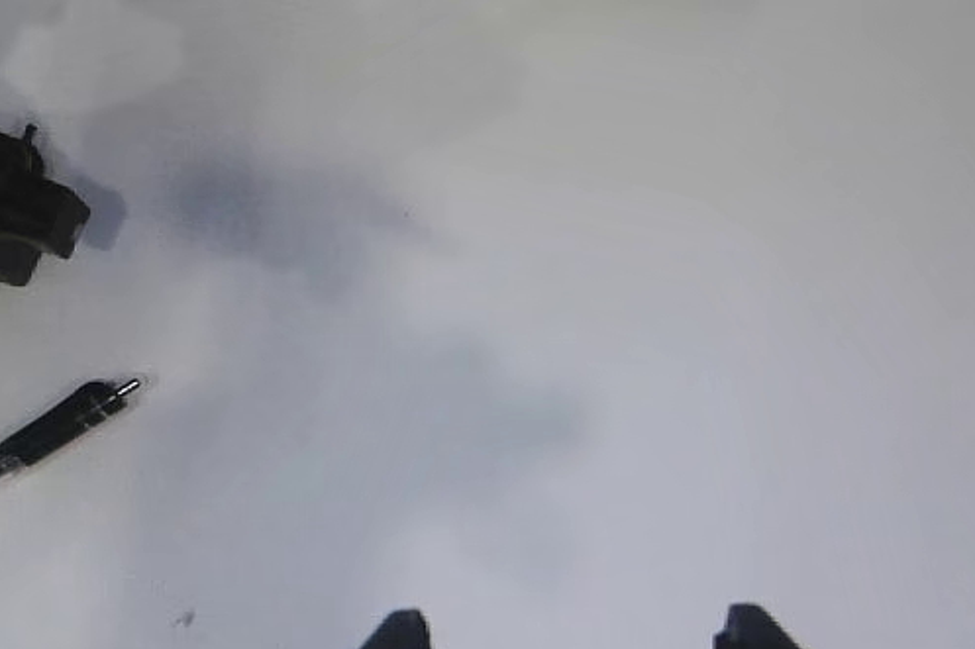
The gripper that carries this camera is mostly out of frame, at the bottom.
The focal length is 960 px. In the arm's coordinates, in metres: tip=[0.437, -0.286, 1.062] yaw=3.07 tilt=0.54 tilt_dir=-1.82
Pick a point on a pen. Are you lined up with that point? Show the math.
Pen: at (97, 400)
Where the gripper would land: (485, 568)
Gap right in the image ≈ -0.152 m
Gap up in the image ≈ 0.067 m
Image right, in the arm's axes = (cos(yaw), sin(yaw)) = (cos(3.07), sin(3.07)) = (-0.997, 0.072)
Image up, in the arm's axes = (-sin(yaw), cos(yaw)) = (-0.072, -0.997)
Move = gap right × image right + gap up × image up = -0.152 × (-0.997, 0.072) + 0.067 × (-0.072, -0.997) = (0.147, -0.078) m
Target = tip + move = (0.437, -0.286) + (0.147, -0.078) = (0.584, -0.364) m
Length of the move = √(0.147² + (-0.078)²) = 0.166 m
Lined up (within 0.02 m)? 0.166 ≥ 0.02, so no
